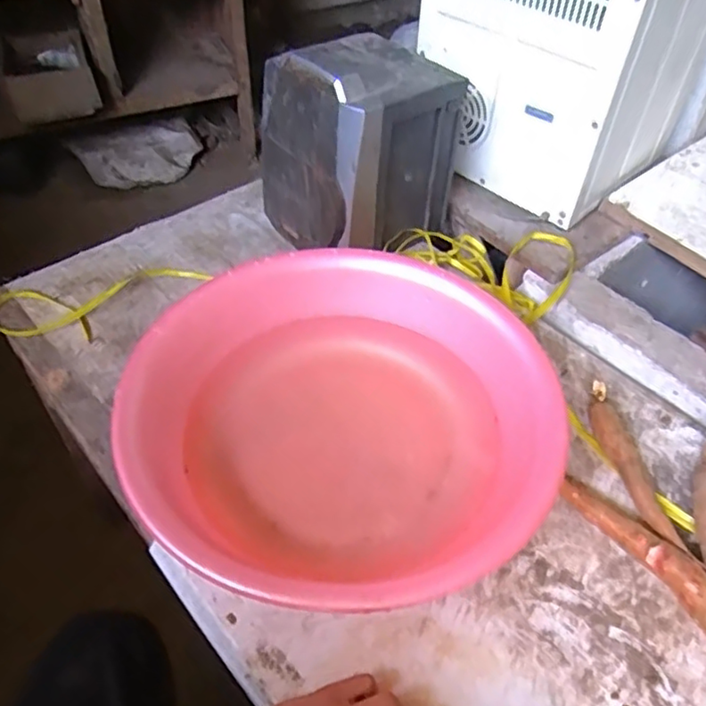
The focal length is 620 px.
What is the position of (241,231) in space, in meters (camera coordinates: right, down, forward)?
(-0.178, -0.193, 0.978)

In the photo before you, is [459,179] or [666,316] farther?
[666,316]

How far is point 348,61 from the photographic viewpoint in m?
0.757

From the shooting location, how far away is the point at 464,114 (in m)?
0.919

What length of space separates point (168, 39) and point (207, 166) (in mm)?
418

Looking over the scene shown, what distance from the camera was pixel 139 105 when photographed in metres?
1.962

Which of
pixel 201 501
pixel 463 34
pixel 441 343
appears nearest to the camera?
pixel 201 501

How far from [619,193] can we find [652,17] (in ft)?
0.908

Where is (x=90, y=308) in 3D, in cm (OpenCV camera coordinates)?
(-35.3, -5.9, 82.8)

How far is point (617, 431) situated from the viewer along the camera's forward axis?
0.674 metres

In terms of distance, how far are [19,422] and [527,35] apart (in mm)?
1115

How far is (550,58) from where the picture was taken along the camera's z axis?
79.0 cm

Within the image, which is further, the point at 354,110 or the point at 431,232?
the point at 431,232

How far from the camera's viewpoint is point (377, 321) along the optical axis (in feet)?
2.427

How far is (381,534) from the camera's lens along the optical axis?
60.4 cm

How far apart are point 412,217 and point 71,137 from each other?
1603 mm

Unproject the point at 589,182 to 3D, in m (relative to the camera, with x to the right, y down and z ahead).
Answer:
(0.331, -0.239, 0.861)

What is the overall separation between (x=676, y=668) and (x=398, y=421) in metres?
0.342

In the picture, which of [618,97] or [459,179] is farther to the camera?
[459,179]

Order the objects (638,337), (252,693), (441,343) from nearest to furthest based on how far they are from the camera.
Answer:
1. (252,693)
2. (441,343)
3. (638,337)

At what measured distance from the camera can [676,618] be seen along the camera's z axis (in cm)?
57.3

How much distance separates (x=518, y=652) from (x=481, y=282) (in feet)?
1.580

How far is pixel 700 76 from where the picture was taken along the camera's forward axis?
939mm
